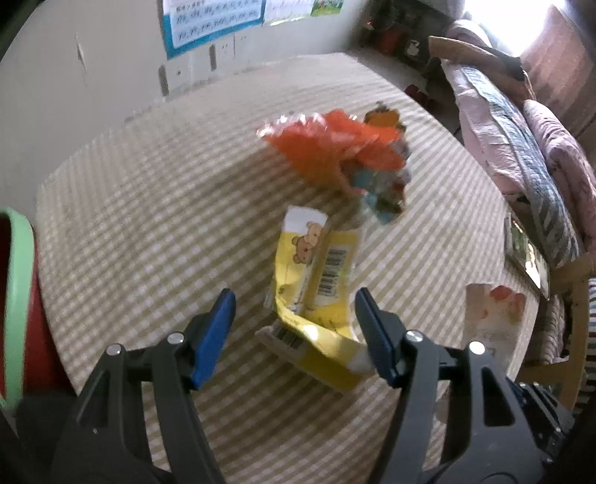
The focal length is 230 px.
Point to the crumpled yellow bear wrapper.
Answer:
(317, 283)

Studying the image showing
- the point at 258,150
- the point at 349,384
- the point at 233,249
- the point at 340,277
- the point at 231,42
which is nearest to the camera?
the point at 349,384

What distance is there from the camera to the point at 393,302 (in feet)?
0.510

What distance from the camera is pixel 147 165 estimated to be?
0.168 meters

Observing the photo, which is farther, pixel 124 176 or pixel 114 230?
pixel 124 176

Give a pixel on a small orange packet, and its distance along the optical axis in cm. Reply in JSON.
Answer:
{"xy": [384, 119], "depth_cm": 19.4}

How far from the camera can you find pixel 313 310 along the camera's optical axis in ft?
0.402

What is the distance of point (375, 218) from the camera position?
0.183 meters

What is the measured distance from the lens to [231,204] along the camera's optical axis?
6.53 inches

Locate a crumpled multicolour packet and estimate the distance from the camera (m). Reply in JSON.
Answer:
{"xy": [384, 186], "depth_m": 0.150}

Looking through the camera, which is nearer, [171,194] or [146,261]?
[146,261]

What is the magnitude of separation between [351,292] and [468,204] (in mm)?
192

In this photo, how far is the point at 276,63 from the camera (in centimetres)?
26.9

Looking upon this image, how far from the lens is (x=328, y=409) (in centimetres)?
11.8

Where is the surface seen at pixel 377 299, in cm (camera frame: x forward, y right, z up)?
(15.5, 5.9, -4.7)

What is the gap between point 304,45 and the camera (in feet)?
2.810

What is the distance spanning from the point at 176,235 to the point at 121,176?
0.092m

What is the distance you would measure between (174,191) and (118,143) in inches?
4.42

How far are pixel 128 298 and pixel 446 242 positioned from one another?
0.893 ft

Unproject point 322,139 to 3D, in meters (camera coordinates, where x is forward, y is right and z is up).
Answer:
(0.158, 0.019, 0.070)
